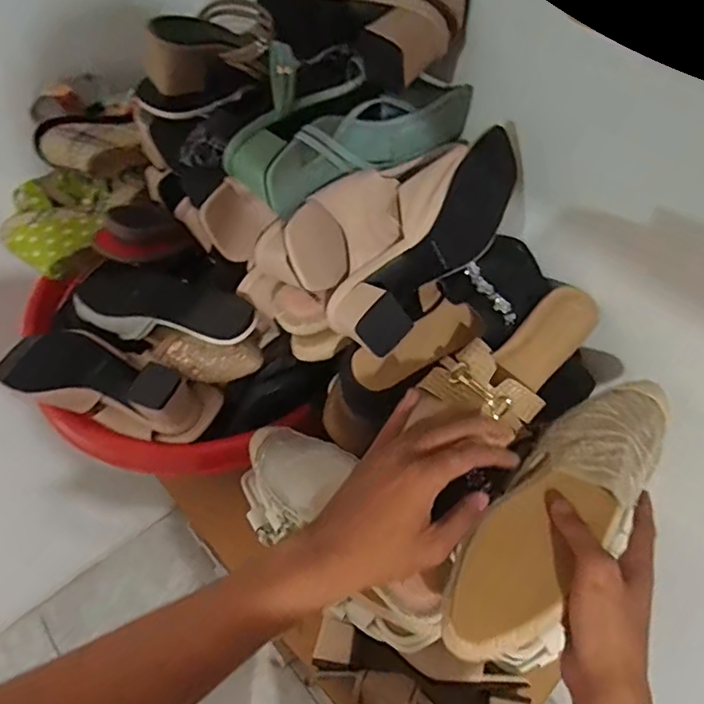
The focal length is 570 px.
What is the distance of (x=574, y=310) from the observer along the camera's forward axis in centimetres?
54.3

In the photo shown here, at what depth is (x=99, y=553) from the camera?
131.5 cm

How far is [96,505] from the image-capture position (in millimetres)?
1184

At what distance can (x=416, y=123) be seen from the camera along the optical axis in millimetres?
538

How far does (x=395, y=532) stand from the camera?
37.1 centimetres

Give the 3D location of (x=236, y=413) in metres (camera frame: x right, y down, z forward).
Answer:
(-0.126, 0.067, 0.617)

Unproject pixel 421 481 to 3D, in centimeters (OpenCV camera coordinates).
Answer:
(4.6, 8.6, 37.6)

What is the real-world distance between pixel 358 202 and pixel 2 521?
0.93m

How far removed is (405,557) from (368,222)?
308 mm

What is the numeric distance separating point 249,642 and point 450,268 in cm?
35.6

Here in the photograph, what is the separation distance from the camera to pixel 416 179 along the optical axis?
0.53 m

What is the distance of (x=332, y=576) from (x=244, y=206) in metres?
0.37

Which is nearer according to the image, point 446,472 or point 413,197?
point 446,472

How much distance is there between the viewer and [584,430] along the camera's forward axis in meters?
0.47

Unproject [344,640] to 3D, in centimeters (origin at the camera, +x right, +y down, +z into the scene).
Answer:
(-0.9, 32.3, 63.5)

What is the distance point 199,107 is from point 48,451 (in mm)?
736

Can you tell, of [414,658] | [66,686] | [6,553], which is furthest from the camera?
[6,553]

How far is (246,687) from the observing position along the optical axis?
47.05 inches

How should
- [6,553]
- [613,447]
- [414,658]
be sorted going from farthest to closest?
[6,553] > [414,658] > [613,447]

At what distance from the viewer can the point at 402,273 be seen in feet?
1.74

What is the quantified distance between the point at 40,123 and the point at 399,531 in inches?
23.56

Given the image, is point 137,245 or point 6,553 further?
point 6,553

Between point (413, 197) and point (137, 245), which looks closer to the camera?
point (413, 197)
